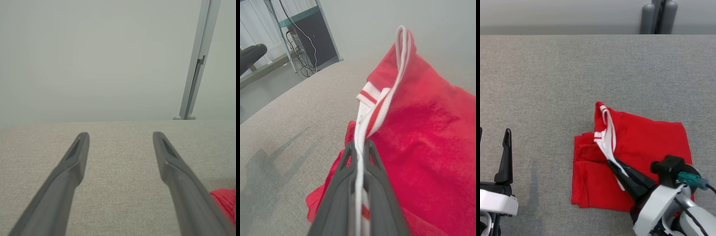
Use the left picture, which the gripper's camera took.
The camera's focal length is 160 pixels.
Input: For my depth test, please say which of the point at (x=150, y=169) and the point at (x=120, y=17) is the farther object.
Output: point at (x=120, y=17)
Input: Could you estimate how far the point at (x=2, y=174) is from the camera? (Unit: cm)
Output: 26.5
Input: Could you tell me how far apart the plain pale wall at pixel (x=62, y=48) and the point at (x=116, y=140) really are? (Unit: cm)
Output: 44.5
Input: Can you measure the point at (x=150, y=169) to the point at (x=2, y=174)? (Unit: cm)
Output: 24.8
